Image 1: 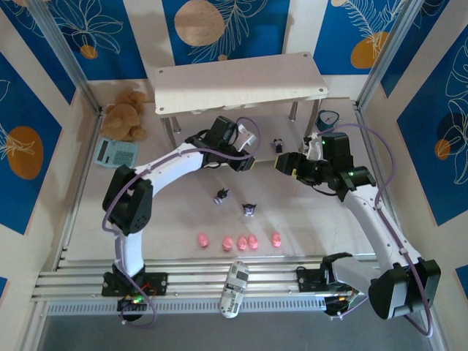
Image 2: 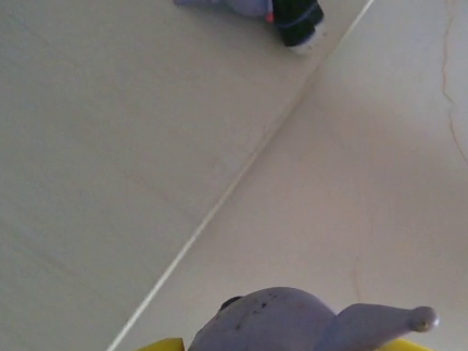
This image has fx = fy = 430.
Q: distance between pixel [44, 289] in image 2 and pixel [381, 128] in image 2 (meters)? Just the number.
0.205
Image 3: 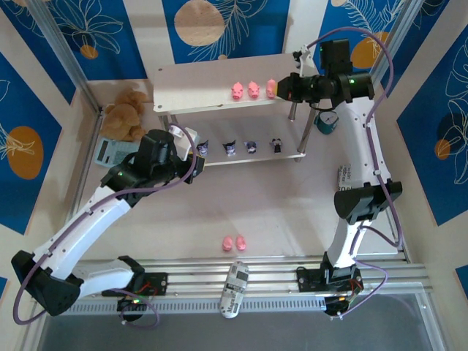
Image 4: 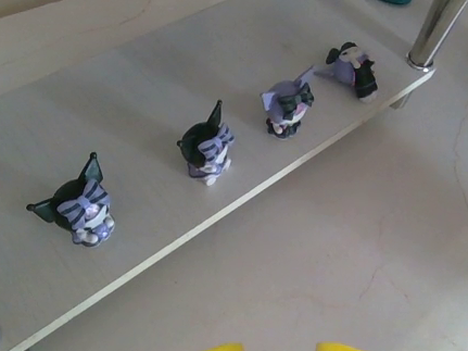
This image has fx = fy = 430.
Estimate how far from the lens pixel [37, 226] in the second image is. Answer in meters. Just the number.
0.154
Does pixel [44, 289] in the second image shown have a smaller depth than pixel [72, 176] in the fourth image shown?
yes
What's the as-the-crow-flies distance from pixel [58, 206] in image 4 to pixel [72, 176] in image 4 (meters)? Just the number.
0.077
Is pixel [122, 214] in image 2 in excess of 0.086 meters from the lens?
yes
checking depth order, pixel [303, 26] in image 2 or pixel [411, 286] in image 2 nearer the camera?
pixel [303, 26] in image 2
